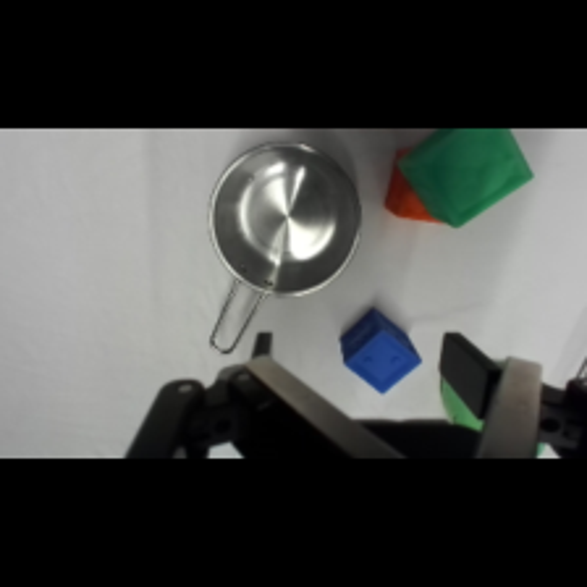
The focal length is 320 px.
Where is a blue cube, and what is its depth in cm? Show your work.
Location: (381, 349)
Edges: (352, 326), (402, 376)
Size in pixels = sqrt((402 - 352)**2 + (376 - 326)**2) = 71 px
Actual size ~ 7.2 cm
Depth = focal length * actual size / size in pixels = 320 * 7.2 / 71 = 32.5 cm
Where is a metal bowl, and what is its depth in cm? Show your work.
Location: (286, 216)
Edges: (214, 237), (360, 229)
Size in pixels = sqrt((360 - 214)**2 + (237 - 229)**2) = 146 px
Actual size ~ 13.5 cm
Depth = focal length * actual size / size in pixels = 320 * 13.5 / 146 = 29.6 cm
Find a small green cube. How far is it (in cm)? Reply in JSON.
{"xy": [465, 174], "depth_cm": 21.4}
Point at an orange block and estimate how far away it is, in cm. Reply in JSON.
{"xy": [404, 200], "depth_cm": 26.9}
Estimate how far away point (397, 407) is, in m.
0.399
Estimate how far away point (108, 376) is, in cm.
39.9
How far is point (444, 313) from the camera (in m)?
0.350
